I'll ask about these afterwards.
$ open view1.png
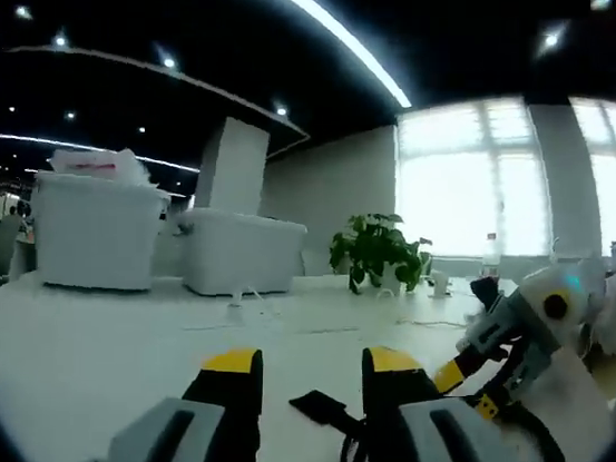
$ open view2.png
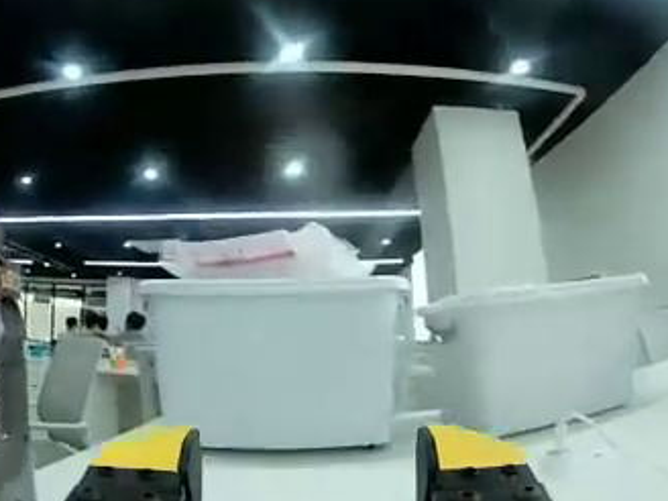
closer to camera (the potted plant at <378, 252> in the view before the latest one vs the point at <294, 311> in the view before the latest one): The point at <294, 311> in the view before the latest one.
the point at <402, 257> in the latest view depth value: 6.06 meters.
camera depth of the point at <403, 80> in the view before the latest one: 2.15 meters.
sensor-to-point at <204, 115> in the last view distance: 3.47 meters.
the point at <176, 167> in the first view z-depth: 4.57 meters.
